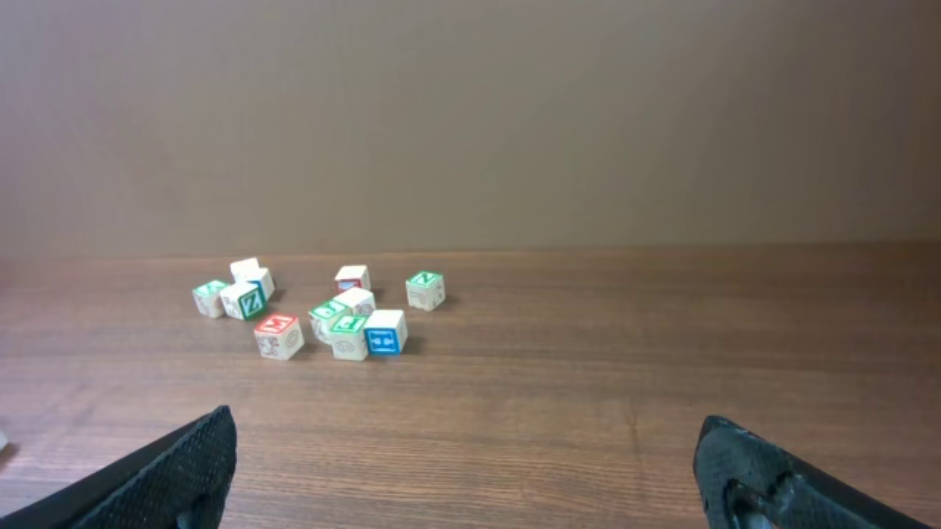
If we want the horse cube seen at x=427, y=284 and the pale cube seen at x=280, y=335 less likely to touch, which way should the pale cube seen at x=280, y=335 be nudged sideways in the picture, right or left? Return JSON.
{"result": "left"}

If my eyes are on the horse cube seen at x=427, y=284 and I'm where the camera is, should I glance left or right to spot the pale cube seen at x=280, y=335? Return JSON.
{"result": "left"}

